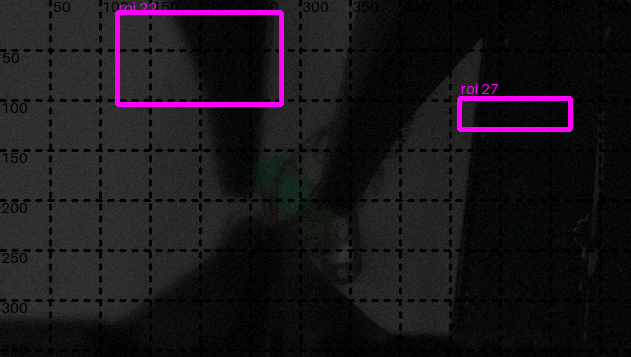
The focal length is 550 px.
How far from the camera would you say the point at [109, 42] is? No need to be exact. about 33 cm
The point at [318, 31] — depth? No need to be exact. about 33 cm
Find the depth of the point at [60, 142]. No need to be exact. about 32 cm
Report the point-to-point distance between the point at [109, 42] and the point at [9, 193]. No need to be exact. about 11 cm
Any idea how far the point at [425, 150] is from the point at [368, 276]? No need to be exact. about 8 cm
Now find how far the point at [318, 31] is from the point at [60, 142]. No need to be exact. about 17 cm
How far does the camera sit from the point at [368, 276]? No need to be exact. about 30 cm
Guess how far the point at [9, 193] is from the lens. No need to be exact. about 32 cm
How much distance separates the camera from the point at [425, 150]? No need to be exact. about 31 cm
